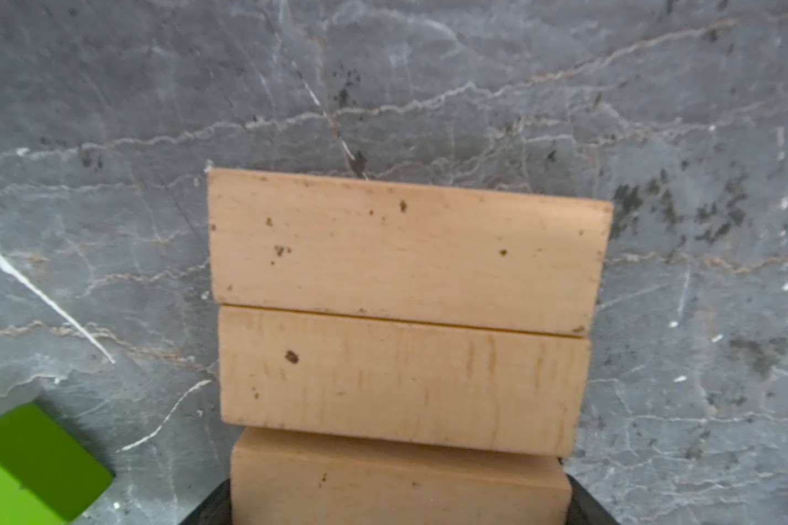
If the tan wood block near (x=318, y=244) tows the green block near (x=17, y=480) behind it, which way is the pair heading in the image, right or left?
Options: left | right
right

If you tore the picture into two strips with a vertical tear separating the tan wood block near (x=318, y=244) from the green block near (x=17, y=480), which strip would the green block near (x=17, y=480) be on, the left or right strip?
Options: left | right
left

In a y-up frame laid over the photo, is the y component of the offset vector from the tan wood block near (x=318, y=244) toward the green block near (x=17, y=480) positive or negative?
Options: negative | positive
negative

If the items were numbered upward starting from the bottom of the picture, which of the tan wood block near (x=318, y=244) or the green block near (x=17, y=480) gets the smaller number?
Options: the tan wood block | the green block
the green block

